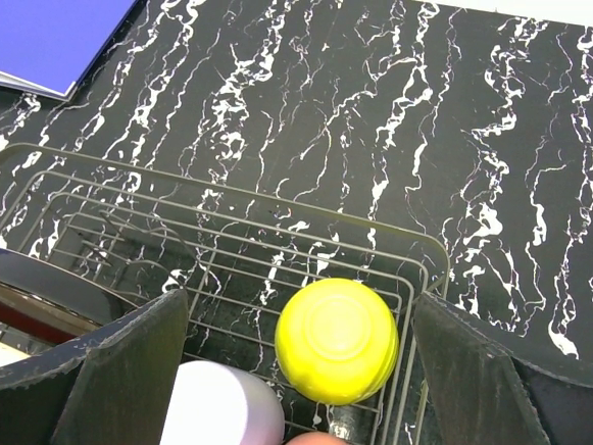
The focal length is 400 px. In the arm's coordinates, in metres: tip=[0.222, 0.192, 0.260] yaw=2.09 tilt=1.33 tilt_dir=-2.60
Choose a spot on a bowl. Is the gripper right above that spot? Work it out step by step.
Bowl: pixel (336, 337)
Where the gripper would land: (315, 376)
Error right in the picture ≈ 0.017 m
Error up in the picture ≈ 0.027 m
Picture right, in the arm's axes = (cos(yaw), sin(yaw)) = (cos(2.09), sin(2.09)) = (-0.496, 0.868)
Picture up, in the arm's axes = (-sin(yaw), cos(yaw)) = (-0.868, -0.496)
Move = error right * picture right + error up * picture up = 0.017 * (-0.496, 0.868) + 0.027 * (-0.868, -0.496) = (-0.032, 0.001) m
Goal = tip + move = (0.222, 0.192) + (-0.032, 0.001) = (0.190, 0.193) m
Distance to move = sqrt((-0.032)^2 + 0.001^2) = 0.032 m
Lined up (within 0.02 m)? 0.032 >= 0.02, so no
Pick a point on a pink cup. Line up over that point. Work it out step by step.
Pink cup: pixel (223, 429)
Where the gripper would land: (315, 376)
Error right in the picture ≈ -0.048 m
Error up in the picture ≈ -0.041 m
Picture right, in the arm's axes = (cos(yaw), sin(yaw)) = (cos(2.09), sin(2.09)) = (-0.496, 0.868)
Picture up, in the arm's axes = (-sin(yaw), cos(yaw)) = (-0.868, -0.496)
Move = error right * picture right + error up * picture up = -0.048 * (-0.496, 0.868) + (-0.041) * (-0.868, -0.496) = (0.059, -0.021) m
Goal = tip + move = (0.222, 0.192) + (0.059, -0.021) = (0.281, 0.171) m
Distance to move = sqrt(0.059^2 + (-0.021)^2) = 0.063 m
Lined up to begin with (within 0.02 m)? 0.063 >= 0.02, so no
